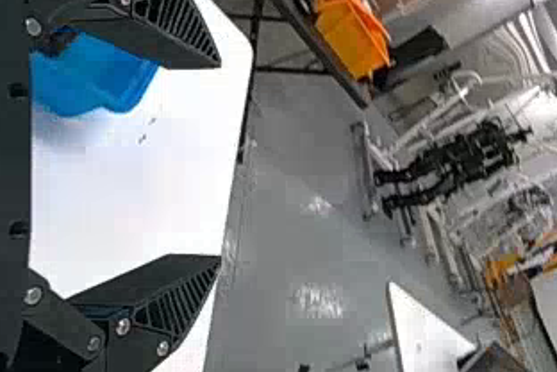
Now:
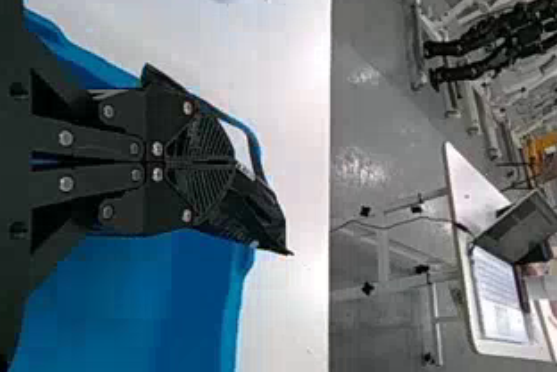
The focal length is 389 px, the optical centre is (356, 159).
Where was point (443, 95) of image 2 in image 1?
[397, 222]
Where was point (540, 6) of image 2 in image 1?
[478, 136]
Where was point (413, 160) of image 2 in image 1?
[368, 294]
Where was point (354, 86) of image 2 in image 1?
[302, 218]
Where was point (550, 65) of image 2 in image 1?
[497, 188]
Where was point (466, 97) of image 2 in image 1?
[421, 223]
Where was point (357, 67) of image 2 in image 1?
[305, 198]
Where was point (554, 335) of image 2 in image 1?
out of view
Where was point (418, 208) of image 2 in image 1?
[364, 365]
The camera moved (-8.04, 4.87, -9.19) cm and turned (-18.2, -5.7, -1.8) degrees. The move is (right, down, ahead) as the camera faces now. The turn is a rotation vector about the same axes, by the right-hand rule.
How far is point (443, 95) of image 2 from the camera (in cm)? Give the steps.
Match in image 1: (397, 222)
Lens distortion: small
Corrected for the turn = (397, 222) rotated by (18.2, 5.7, 1.8) degrees = (437, 99)
Parallax in x = 437 − 443 = -6 px, too small to triangulate
Depth ≈ 370.2 cm
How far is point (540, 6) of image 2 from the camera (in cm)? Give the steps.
Match in image 1: (478, 136)
Lens distortion: small
Corrected for the turn = (478, 136) rotated by (18.2, 5.7, 1.8) degrees = (536, 7)
Parallax in x = 536 − 540 = -4 px, too small to triangulate
Depth ≈ 273.7 cm
